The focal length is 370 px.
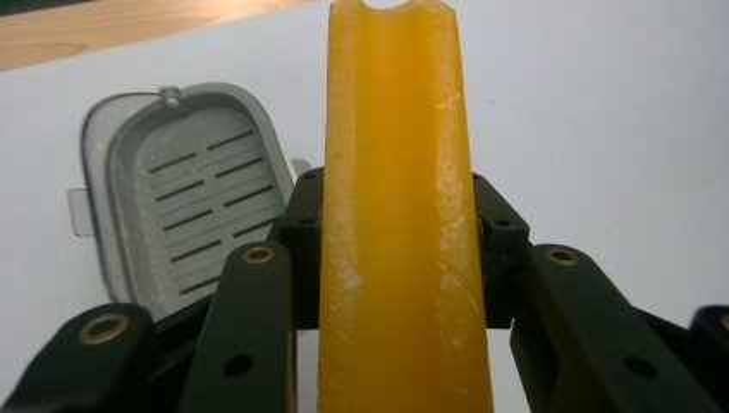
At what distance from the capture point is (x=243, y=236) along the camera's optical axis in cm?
17.9

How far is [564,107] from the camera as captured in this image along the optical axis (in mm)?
297

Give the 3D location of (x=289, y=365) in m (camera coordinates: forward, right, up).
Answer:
(0.053, -0.011, -0.022)

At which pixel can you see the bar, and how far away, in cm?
(396, 121), 8.3 cm

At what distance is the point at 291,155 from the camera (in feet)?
0.781

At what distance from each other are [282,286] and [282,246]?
0.046 ft

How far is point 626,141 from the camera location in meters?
0.297

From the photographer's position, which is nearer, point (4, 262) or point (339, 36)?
point (339, 36)

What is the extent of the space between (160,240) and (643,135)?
35.8 centimetres

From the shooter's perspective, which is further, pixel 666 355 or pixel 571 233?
pixel 571 233

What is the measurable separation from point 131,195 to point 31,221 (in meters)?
0.063

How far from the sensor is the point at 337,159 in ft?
0.267

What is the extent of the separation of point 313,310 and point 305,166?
0.374ft

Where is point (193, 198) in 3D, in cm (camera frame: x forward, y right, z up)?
(18.5, -8.5, 0.4)

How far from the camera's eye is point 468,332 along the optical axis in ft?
0.229

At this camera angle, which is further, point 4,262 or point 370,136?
point 4,262

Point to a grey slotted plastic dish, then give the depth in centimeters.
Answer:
(184, 188), 18.7 centimeters

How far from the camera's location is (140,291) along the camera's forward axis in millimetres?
164

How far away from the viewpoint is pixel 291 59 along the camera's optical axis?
264mm
